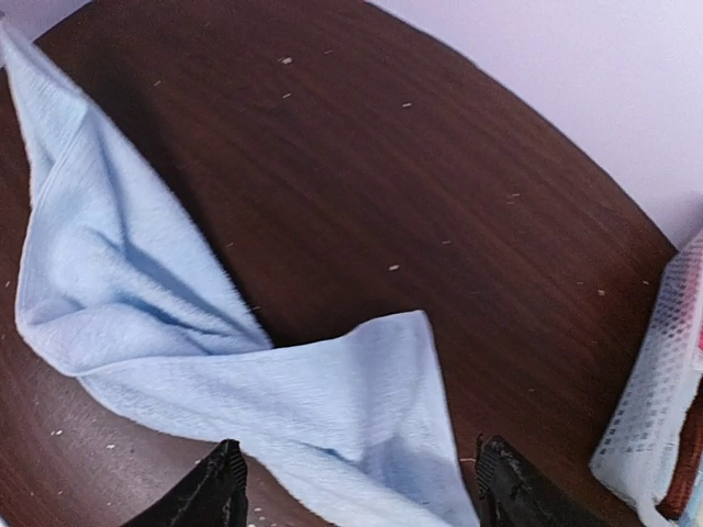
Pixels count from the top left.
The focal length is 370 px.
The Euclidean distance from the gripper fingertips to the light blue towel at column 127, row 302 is 213 mm.
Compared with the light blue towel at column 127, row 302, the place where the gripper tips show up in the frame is lower.
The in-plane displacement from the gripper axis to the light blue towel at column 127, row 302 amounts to 163 mm to the left and 31 mm down.
